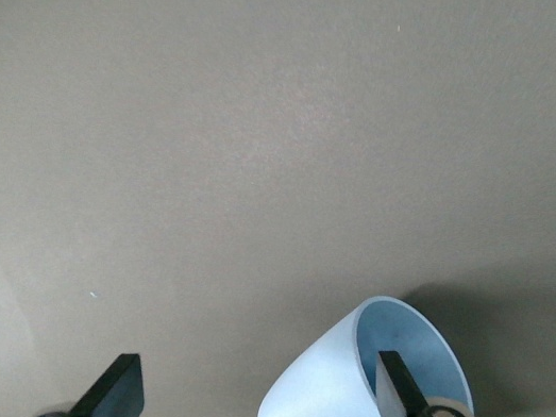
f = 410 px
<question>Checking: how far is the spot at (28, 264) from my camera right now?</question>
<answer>The estimated depth of the spot at (28, 264) from the camera is 17.1 inches.</answer>
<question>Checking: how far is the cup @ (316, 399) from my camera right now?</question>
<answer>The estimated depth of the cup @ (316, 399) from the camera is 7.0 inches.</answer>
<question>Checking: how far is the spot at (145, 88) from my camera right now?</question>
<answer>The estimated depth of the spot at (145, 88) from the camera is 12.1 inches.</answer>
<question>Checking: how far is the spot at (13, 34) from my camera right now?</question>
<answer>The estimated depth of the spot at (13, 34) from the camera is 14.7 inches.</answer>
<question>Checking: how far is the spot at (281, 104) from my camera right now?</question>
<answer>The estimated depth of the spot at (281, 104) from the camera is 10.0 inches.</answer>
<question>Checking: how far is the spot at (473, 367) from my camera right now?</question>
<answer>The estimated depth of the spot at (473, 367) from the camera is 8.7 inches.</answer>
